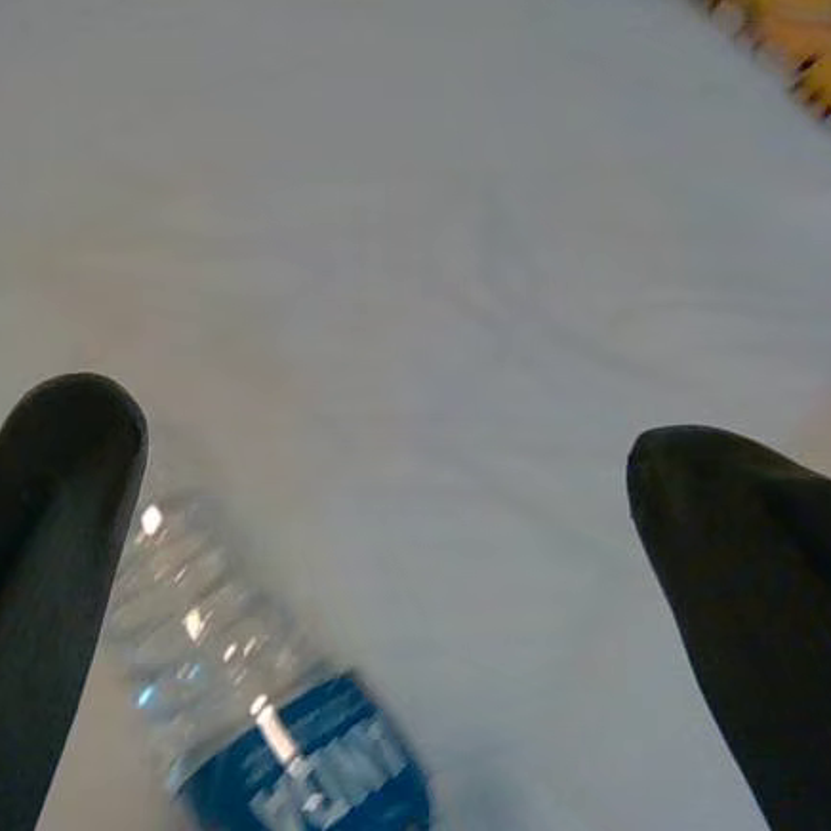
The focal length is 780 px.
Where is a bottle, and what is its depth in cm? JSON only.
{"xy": [273, 740], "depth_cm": 20.1}
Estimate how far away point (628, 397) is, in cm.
33.5
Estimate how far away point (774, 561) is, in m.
0.074
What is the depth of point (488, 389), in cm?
33.9
